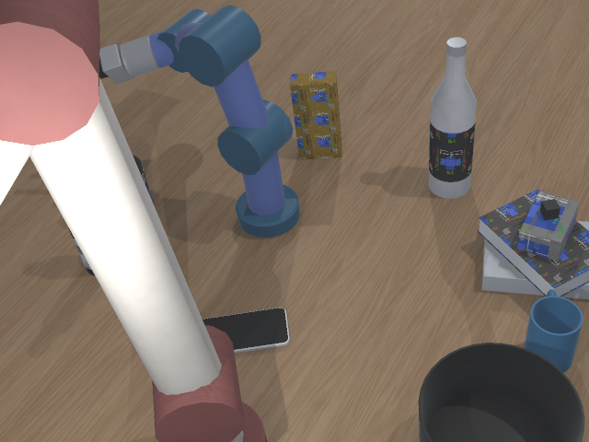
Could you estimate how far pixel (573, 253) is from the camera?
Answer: 1183mm
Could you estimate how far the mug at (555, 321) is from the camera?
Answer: 1129mm
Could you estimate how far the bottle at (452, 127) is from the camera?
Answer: 1282mm
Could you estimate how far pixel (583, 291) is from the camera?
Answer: 1191mm
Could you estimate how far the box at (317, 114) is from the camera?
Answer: 1436mm
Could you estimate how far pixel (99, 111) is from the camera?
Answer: 642mm
